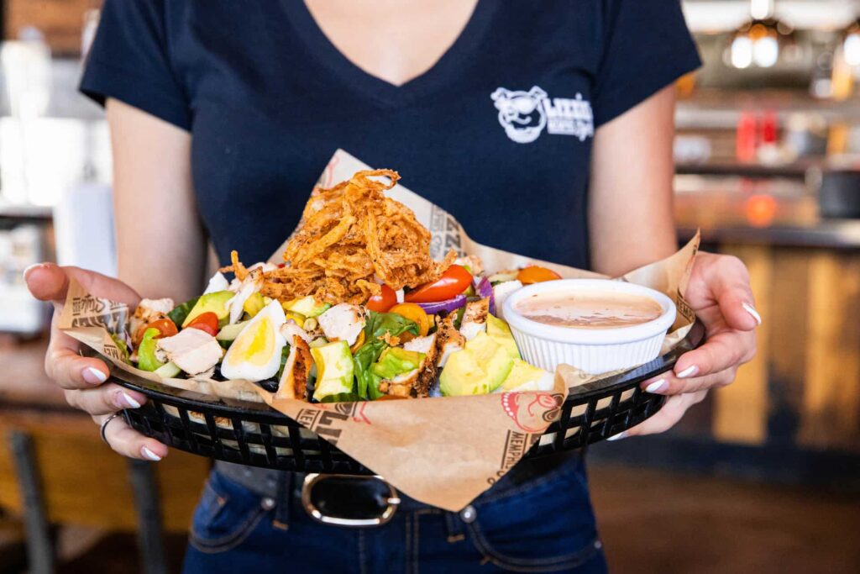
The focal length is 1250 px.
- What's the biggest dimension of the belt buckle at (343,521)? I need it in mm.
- 55 millimetres
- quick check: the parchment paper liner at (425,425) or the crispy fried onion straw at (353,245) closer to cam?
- the parchment paper liner
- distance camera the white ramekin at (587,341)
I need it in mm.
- 652 millimetres
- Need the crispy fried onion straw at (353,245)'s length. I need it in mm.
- 113 millimetres
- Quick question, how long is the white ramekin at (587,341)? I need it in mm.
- 81 millimetres
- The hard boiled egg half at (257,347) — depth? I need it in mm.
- 631 millimetres
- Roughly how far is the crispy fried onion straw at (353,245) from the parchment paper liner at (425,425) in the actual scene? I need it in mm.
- 151 millimetres
